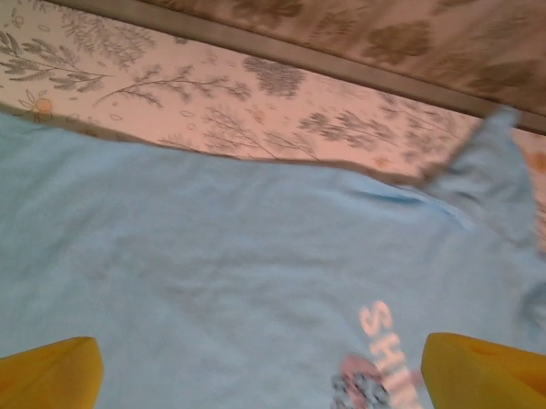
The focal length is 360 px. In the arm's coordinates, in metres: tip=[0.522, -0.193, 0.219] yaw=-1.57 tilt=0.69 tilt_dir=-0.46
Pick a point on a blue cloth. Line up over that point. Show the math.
Blue cloth: at (258, 300)
Where the gripper would land: (173, 302)
Offset right in the picture ≈ 0.070 m
Offset up in the picture ≈ -0.001 m
Picture right, in the arm's axes = (cos(yaw), sin(yaw)) = (cos(-1.57), sin(-1.57)) = (0.001, -1.000)
Picture up, in the arm's axes = (-sin(yaw), cos(yaw)) = (1.000, 0.001)
Move = offset right × picture right + offset up × picture up = 0.070 × (0.001, -1.000) + (-0.001) × (1.000, 0.001) = (-0.001, -0.070) m
Goal = tip + move = (0.522, -0.193) + (-0.001, -0.070) = (0.521, -0.263) m
Distance to move = √((-0.001)² + (-0.070)²) = 0.070 m
Lined up to begin with (within 0.02 m)? 0.070 ≥ 0.02, so no
